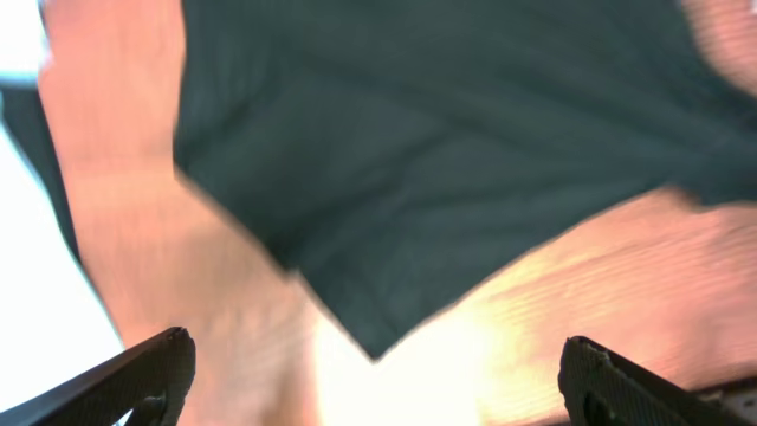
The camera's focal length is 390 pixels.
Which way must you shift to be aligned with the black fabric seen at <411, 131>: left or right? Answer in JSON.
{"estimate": "right"}
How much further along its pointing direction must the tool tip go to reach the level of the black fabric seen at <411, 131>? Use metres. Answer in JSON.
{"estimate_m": 0.346}
